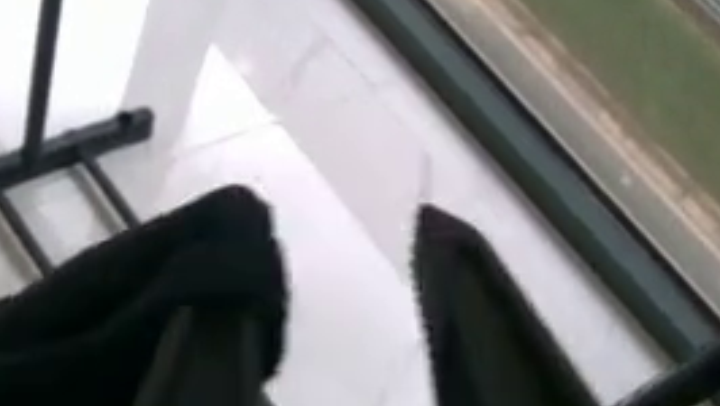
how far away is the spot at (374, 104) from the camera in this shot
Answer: 162.7 centimetres
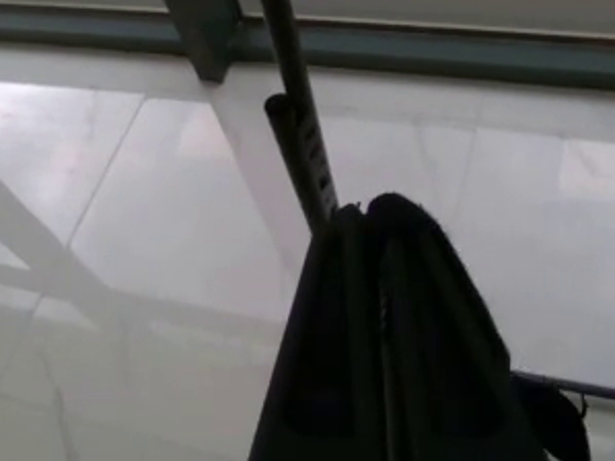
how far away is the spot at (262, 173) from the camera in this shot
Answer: 148.8 centimetres
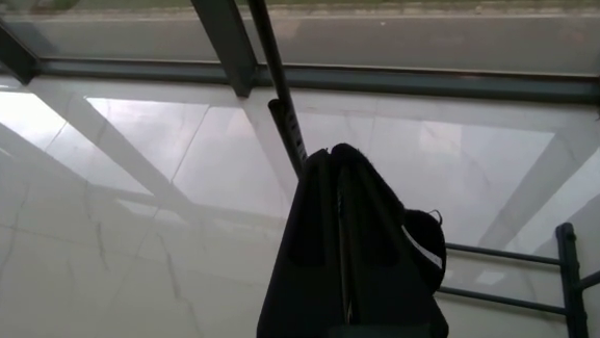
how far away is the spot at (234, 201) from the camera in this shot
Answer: 138.1 centimetres
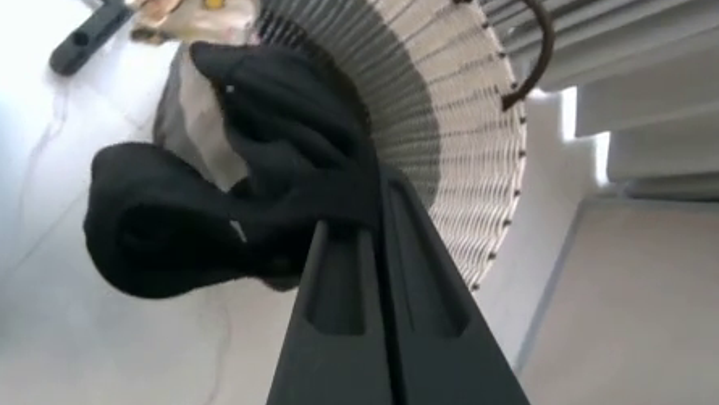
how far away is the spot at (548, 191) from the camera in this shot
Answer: 144.7 centimetres
